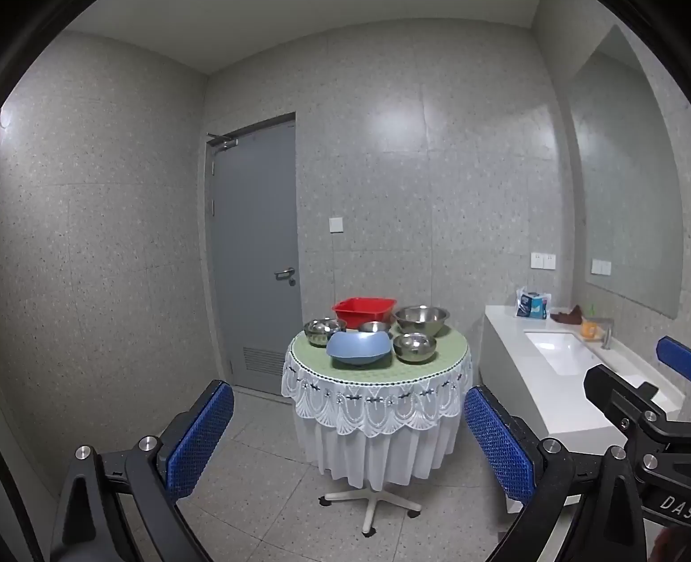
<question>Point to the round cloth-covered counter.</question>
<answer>column 378, row 364</answer>
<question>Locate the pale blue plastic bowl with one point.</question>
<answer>column 358, row 347</answer>
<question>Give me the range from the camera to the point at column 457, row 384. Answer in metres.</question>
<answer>0.7</answer>
